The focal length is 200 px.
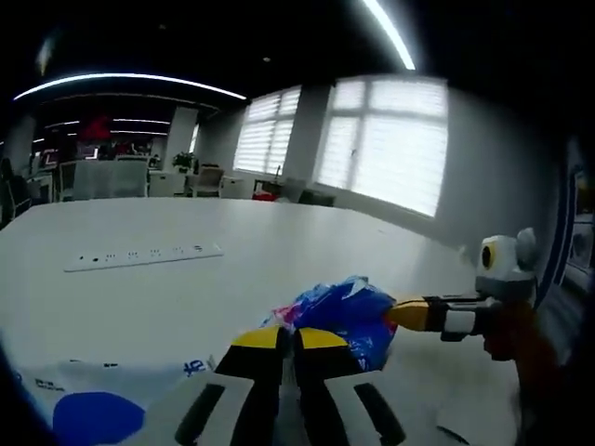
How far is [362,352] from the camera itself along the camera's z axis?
0.118m

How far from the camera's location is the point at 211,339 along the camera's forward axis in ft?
0.519

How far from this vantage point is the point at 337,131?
249.5cm

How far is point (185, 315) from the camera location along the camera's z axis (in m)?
0.177

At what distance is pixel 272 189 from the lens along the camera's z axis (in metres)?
2.863

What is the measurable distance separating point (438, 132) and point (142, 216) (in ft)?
8.351

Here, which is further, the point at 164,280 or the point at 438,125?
the point at 438,125

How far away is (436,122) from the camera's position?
151.6cm

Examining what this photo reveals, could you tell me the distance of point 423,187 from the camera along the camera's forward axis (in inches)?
69.60

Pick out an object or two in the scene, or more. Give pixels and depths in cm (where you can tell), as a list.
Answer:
- white power strip [145, 257]: 25.3 cm
- crumpled blue plastic bag [346, 310]: 14.3 cm
- blue circle [93, 413]
- white table [279, 251]: 41.5 cm

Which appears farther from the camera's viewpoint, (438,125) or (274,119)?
(274,119)

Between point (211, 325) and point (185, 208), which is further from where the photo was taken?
point (185, 208)

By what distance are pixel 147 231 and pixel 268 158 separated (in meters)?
3.424

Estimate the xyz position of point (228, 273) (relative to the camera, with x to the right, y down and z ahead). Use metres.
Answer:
(-0.101, 0.060, 0.284)

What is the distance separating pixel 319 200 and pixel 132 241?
7.601 ft

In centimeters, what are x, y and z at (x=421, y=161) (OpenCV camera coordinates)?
(141.0, -81.4, 174.1)

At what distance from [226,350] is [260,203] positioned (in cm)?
87.6

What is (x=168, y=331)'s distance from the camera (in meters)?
0.147
